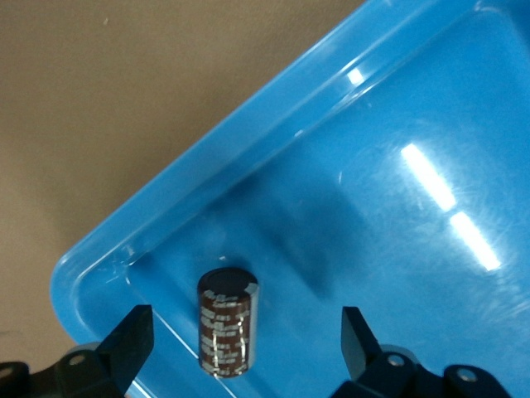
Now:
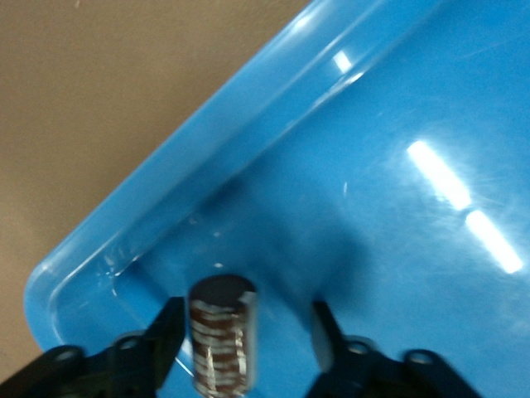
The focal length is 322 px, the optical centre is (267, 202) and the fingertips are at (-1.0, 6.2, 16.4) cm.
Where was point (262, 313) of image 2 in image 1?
[262, 302]
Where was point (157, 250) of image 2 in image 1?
[169, 243]
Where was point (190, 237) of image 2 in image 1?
[201, 232]
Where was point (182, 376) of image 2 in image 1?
[188, 356]
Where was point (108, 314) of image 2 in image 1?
[123, 299]
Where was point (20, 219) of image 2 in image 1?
[40, 212]
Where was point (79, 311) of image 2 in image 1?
[98, 296]
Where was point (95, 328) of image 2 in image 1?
[111, 311]
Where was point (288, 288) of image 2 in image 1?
[286, 280]
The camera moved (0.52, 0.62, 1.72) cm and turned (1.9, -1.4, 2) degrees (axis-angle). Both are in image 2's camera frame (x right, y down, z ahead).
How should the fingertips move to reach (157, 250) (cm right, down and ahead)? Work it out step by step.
Match in image 1: (169, 243)
Lens distortion: small
Corrected for the turn = (169, 243) rotated by (-1.9, 1.4, -2) degrees = (179, 257)
Disparity in x = 179 - 157 = 22 px
Pixels from centre = 179 - 267 = -88 px
Depth = (focal length · move right - pixels from centre · move ahead) / disparity = (322 · 0.52 - (-88) · 1.72) / 22 = (167.44 - (-151.36)) / 22 = 318.8 / 22 = 14.5 cm
Right of the camera = (x - centre x) · depth / focal length = (157 - 267) · 14.5 / 322 = -5.0 cm
Down from the camera = (y - centre y) · depth / focal length = (250 - 202) · 14.5 / 322 = 2.2 cm
Offset = (right, down, depth) - fingertips = (-5.0, 2.2, 14.5) - (-1.0, 6.2, 16.4) = (-4.0, -4.0, -1.9) cm
Between the fingers? no
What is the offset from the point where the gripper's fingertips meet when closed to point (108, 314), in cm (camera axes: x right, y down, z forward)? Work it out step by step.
Match in image 1: (123, 299)
Lens distortion: small
Corrected for the turn = (123, 299) rotated by (-1.9, 1.4, -2) degrees = (134, 315)
Disparity in x = 134 - 108 = 26 px
Pixels from centre = 134 - 267 = -133 px
Depth = (focal length · move right - pixels from centre · move ahead) / disparity = (322 · 0.52 - (-133) · 1.72) / 26 = (167.44 - (-228.76)) / 26 = 396.2 / 26 = 15.2 cm
Right of the camera = (x - centre x) · depth / focal length = (108 - 267) · 15.2 / 322 = -7.5 cm
Down from the camera = (y - centre y) · depth / focal length = (314 - 202) · 15.2 / 322 = 5.3 cm
Offset = (right, down, depth) - fingertips = (-7.5, 5.3, 15.2) - (-1.0, 6.2, 16.4) = (-6.5, -0.9, -1.2) cm
Between the fingers? no
